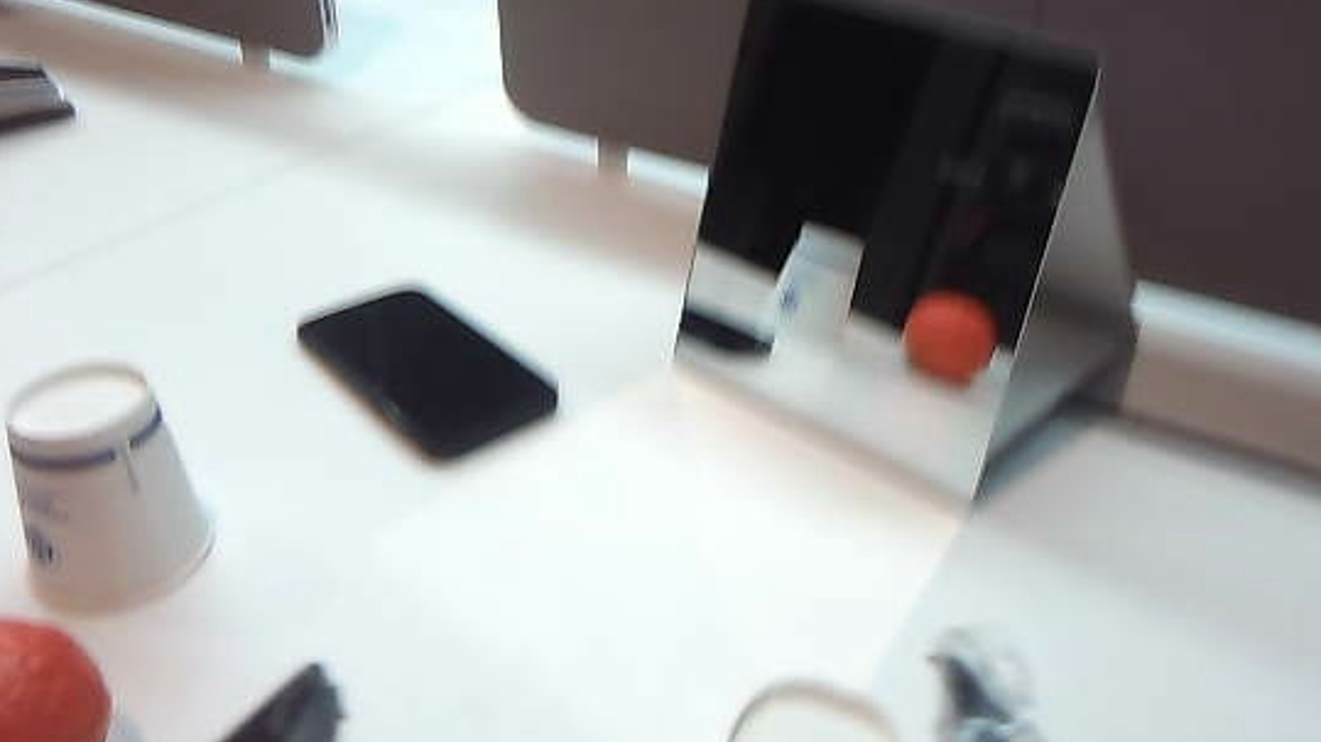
[request] To approach the black phone, should a gripper at the image's centre head right or left in the picture?
[reply] left
[request] Reading the image from its top edge downward, does the black phone come after the cup?
[reply] no
[request] Copying the photo's arrangement of the black phone and the cup onto a shelf, which side would the cup occupy, left or right?
[reply] left
[request] Moving the cup away from the photo's centre by pushing: which side is the pusher on, left or right?
[reply] right
